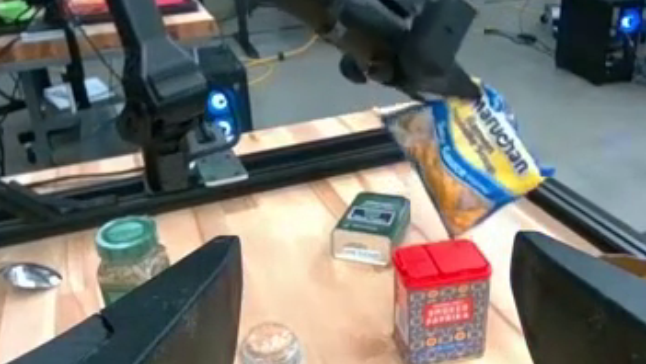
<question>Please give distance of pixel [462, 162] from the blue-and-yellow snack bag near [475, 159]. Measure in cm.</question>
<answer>1.2 cm</answer>
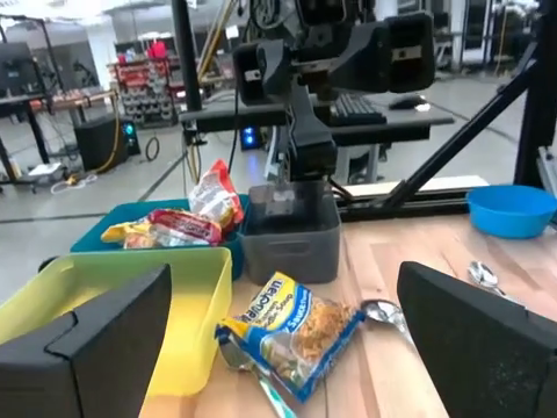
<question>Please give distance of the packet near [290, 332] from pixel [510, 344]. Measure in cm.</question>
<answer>31.5 cm</answer>
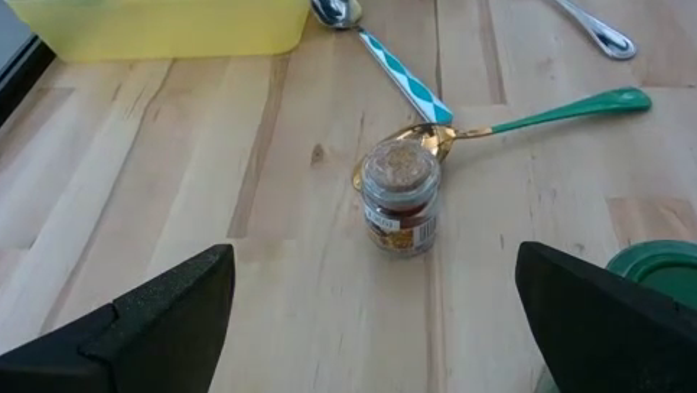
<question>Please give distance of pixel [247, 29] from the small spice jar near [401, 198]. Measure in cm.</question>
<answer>22.7 cm</answer>
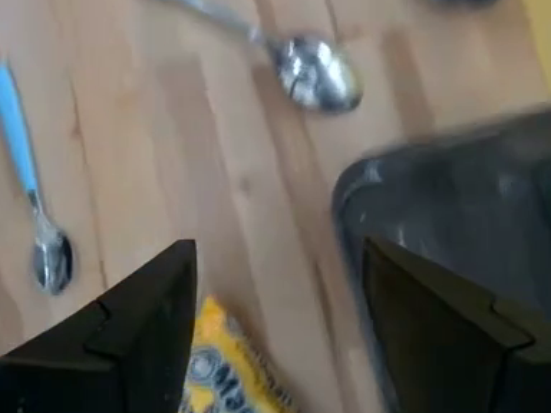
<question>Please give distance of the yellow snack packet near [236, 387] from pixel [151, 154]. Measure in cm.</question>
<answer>15.0 cm</answer>
